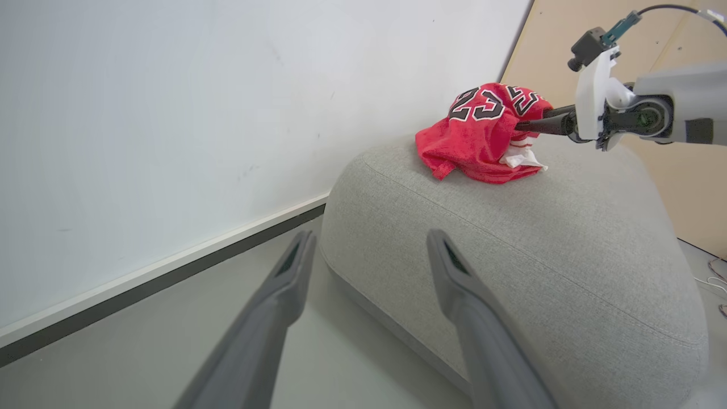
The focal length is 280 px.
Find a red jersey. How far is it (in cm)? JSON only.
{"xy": [483, 131], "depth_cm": 38.6}
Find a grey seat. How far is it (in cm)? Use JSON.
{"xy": [539, 239], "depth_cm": 34.8}
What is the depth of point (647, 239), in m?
0.372
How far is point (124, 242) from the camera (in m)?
0.447
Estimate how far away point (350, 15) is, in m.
0.567
